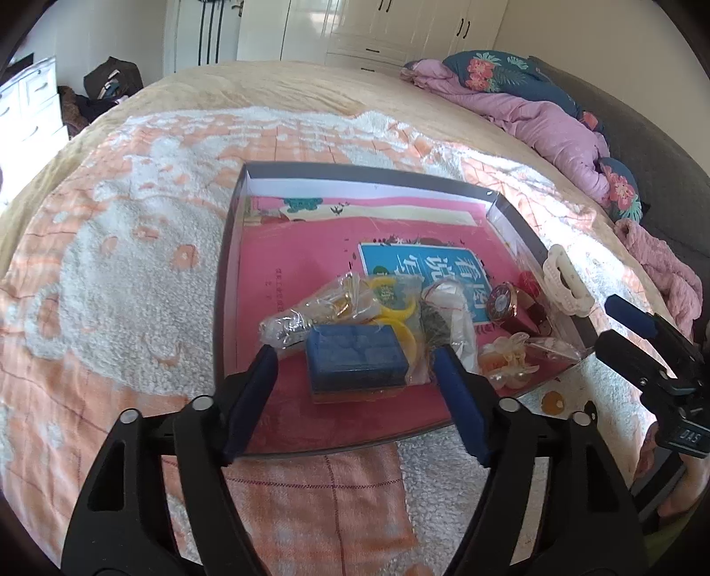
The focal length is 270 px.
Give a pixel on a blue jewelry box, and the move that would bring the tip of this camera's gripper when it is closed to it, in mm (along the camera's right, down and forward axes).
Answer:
(355, 357), offset (1, -2, -15)

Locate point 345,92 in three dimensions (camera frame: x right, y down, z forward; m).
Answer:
(-0.026, -0.553, 0.657)

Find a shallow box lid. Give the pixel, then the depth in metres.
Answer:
[231,248], 0.168 metres

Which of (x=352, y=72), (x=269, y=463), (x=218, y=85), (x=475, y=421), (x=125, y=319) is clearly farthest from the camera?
(x=352, y=72)

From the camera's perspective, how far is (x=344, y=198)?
10.52 inches

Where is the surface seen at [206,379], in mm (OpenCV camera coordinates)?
(-86, 57, 135)

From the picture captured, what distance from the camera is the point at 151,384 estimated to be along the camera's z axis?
0.119 metres

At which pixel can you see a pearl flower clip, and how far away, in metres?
(510, 355), 0.159 metres

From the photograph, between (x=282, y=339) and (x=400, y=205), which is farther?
(x=400, y=205)

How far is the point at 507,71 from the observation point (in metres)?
0.809

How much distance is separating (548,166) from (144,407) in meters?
1.191

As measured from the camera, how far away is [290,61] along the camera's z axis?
1096mm

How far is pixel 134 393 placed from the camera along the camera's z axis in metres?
0.110

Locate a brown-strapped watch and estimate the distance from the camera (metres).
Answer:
(506,308), 0.192 metres

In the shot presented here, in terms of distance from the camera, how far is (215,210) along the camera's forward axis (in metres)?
0.220

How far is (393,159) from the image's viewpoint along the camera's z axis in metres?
0.368

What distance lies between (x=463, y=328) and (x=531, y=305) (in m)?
0.121

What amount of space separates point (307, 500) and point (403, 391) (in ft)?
0.279

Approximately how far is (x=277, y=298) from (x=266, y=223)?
8.0cm

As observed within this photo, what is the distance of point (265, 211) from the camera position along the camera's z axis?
0.763 ft

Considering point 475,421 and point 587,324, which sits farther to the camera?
point 587,324
